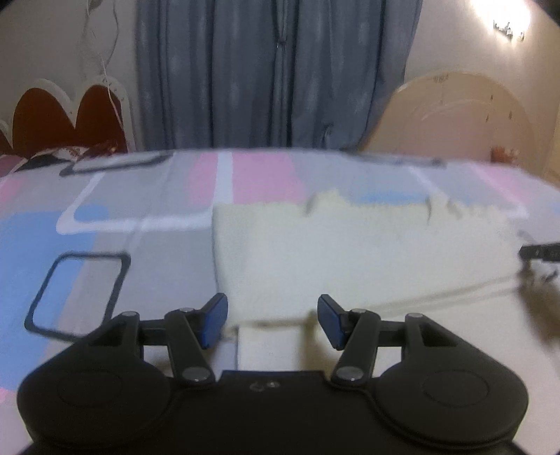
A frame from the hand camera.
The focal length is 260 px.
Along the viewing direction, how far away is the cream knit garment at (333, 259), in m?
0.224 meters from the camera.
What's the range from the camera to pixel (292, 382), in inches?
Close to 2.3 inches.
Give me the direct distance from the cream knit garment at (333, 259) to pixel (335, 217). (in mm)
Close to 67 millimeters.
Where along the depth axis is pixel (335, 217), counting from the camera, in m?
It's about 0.275 meters away.
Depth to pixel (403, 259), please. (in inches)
It's 8.9 inches away.
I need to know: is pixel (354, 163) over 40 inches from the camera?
no
